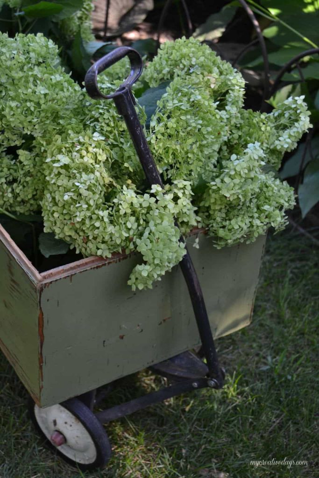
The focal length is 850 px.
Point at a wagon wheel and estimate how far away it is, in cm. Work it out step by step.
Pixel: (73, 432)
Endpoints: (31, 399), (107, 461)
Size in pixels = √((107 − 31)² + (461 − 399)²) = 98 px
Real size ≈ 19.2 cm
Depth = focal length × real size / size in pixels = 850 × 19.2 / 98 = 166.5 cm
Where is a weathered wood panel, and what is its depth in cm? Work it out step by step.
Pixel: (139, 318)
Endpoints: (43, 353), (258, 269)
Size in pixels = √((258 − 43)² + (353 − 269)²) = 231 px
Real size ≈ 41.3 cm
Depth = focal length × real size / size in pixels = 850 × 41.3 / 231 = 152.0 cm
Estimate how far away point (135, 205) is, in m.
1.395
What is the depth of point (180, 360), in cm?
180.1
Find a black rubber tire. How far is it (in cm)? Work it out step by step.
Pixel: (89, 426)
Endpoints: (30, 397), (109, 458)
Size in pixels = √((109 − 30)² + (458 − 397)²) = 100 px
Real size ≈ 19.1 cm
Depth = focal length × real size / size in pixels = 850 × 19.1 / 100 = 162.4 cm
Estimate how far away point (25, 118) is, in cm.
145.2
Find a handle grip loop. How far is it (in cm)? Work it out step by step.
Pixel: (108, 63)
Endpoints: (86, 90), (139, 54)
Size in pixels = √((139 − 86)² + (90 − 54)²) = 64 px
Real size ≈ 10.2 cm
Depth = focal length × real size / size in pixels = 850 × 10.2 / 64 = 135.5 cm
